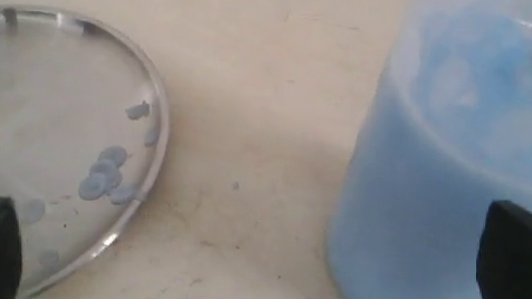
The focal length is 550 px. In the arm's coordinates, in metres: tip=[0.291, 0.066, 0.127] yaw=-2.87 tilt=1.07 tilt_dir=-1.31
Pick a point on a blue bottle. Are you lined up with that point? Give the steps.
Blue bottle: at (485, 147)
Going straight down, the gripper lands: below the picture
Gap right in the picture ≈ 0.058 m
Gap up in the picture ≈ 0.027 m
Picture right, in the arm's axes = (cos(yaw), sin(yaw)) = (cos(-2.87), sin(-2.87)) = (-0.963, -0.268)
Picture up, in the arm's axes = (-sin(yaw), cos(yaw)) = (0.268, -0.963)
Move = gap right · picture right + gap up · picture up = 0.058 · (-0.963, -0.268) + 0.027 · (0.268, -0.963) = (-0.049, -0.042) m
New position = tip + move = (0.291, 0.066) + (-0.049, -0.042) = (0.242, 0.024) m
Distance to move = √((-0.049)² + (-0.042)²) = 0.065 m
Lined up (within 0.02 m)? 0.065 ≥ 0.02, so no
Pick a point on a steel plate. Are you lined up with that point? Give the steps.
Steel plate: at (28, 134)
Going straight down, the gripper lands: below the picture
Gap right in the picture ≈ -0.120 m
Gap up in the picture ≈ 0.126 m
Picture right, in the arm's axes = (cos(yaw), sin(yaw)) = (cos(-2.87), sin(-2.87)) = (-0.963, -0.268)
Picture up, in the arm's axes = (-sin(yaw), cos(yaw)) = (0.268, -0.963)
Move = gap right · picture right + gap up · picture up = -0.120 · (-0.963, -0.268) + 0.126 · (0.268, -0.963) = (0.149, -0.089) m
New position = tip + move = (0.291, 0.066) + (0.149, -0.089) = (0.440, -0.023) m
Distance to move = √(0.149² + (-0.089)²) = 0.174 m
Lined up (within 0.02 m)? 0.174 ≥ 0.02, so no
